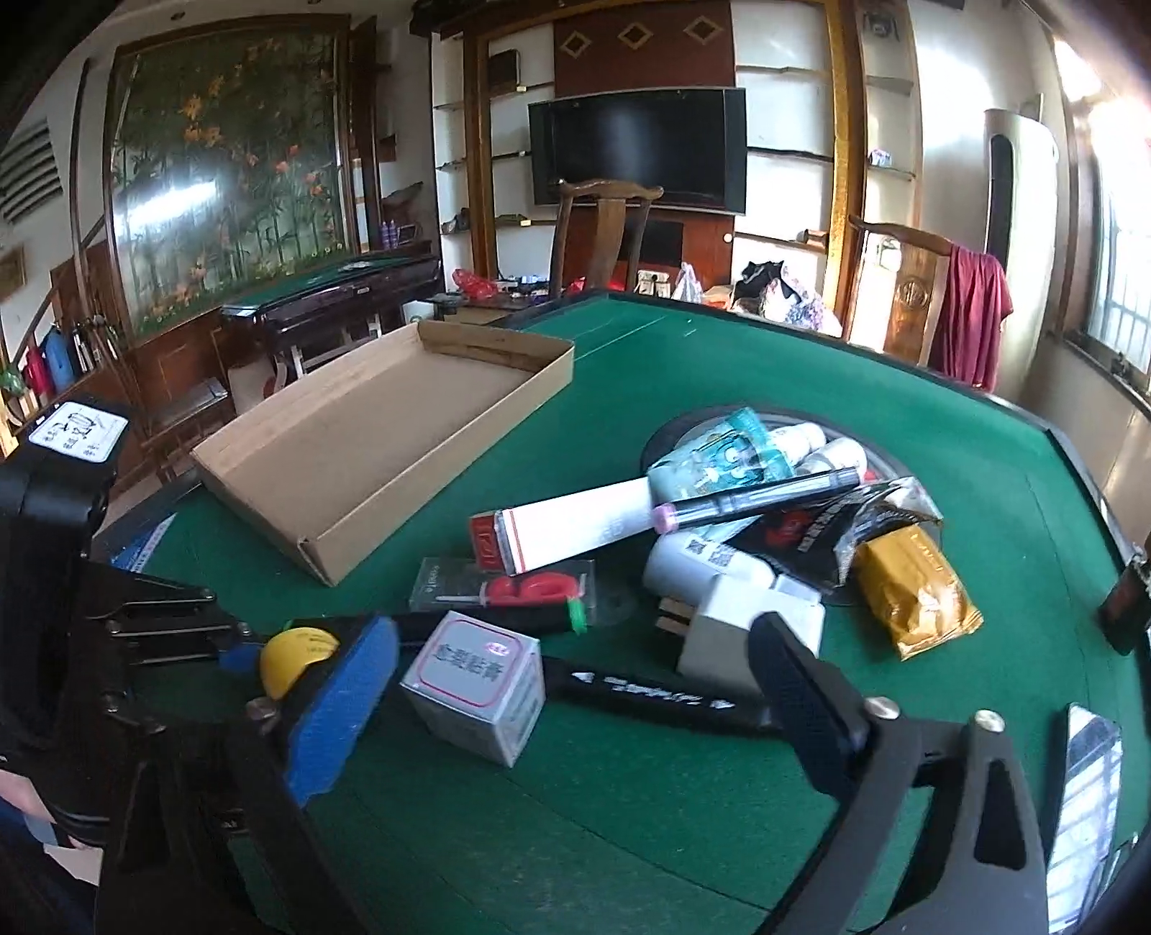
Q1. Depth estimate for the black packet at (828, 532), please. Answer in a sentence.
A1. Along the camera's viewing axis, the black packet at (828, 532) is 189 millimeters out.

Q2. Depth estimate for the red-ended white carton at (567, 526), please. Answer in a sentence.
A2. Along the camera's viewing axis, the red-ended white carton at (567, 526) is 196 millimeters out.

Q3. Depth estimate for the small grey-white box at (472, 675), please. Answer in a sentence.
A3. Along the camera's viewing axis, the small grey-white box at (472, 675) is 132 millimeters out.

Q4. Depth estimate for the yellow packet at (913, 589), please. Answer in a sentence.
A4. Along the camera's viewing axis, the yellow packet at (913, 589) is 170 millimeters out.

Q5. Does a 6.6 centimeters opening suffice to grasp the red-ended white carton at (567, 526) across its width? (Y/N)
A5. Y

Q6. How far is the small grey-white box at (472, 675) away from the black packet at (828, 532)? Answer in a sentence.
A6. Taking depth into account, the small grey-white box at (472, 675) and the black packet at (828, 532) are 171 millimeters apart.

